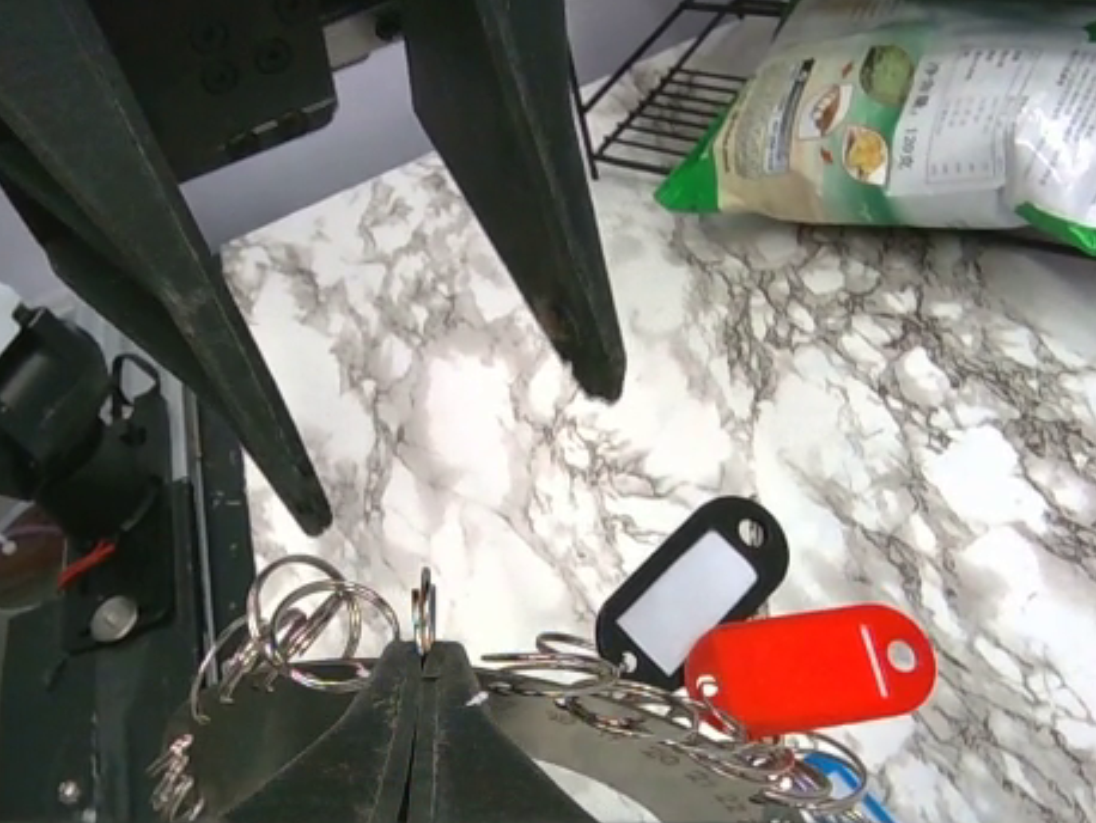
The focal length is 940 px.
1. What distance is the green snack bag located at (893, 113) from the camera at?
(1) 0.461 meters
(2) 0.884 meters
1
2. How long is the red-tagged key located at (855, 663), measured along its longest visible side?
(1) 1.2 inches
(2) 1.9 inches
2
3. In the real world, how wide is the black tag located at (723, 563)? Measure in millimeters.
19 millimeters
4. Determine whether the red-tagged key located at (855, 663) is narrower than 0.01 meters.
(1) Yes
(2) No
2
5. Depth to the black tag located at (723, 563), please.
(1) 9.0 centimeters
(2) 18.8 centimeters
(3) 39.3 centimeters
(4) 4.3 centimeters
2
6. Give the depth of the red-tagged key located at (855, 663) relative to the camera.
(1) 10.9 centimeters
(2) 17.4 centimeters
2
